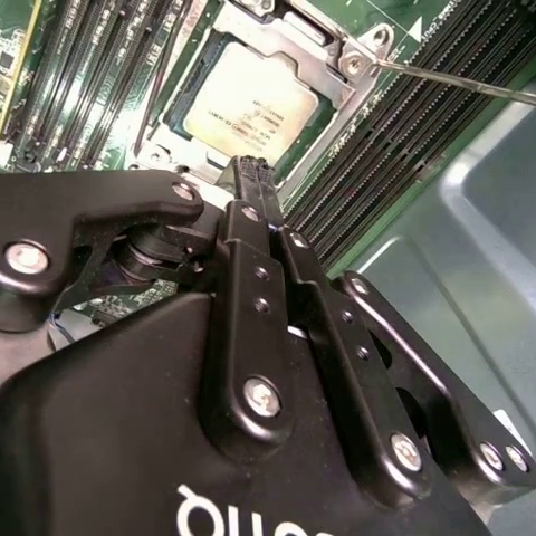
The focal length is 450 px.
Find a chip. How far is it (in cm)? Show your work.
Location: (252, 108)
Opposite edges: (206, 80), (299, 136)
Size in the image = √((299 - 206)² + (136 - 80)²) = 109 px
Physical size ≈ 4.3 cm
Distance from the camera = focal length · physical size / size in the image = 450 · 4.3 / 109 = 17.8 cm
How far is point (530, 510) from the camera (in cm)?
11.9
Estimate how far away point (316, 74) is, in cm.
16.4
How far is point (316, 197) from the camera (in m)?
0.202
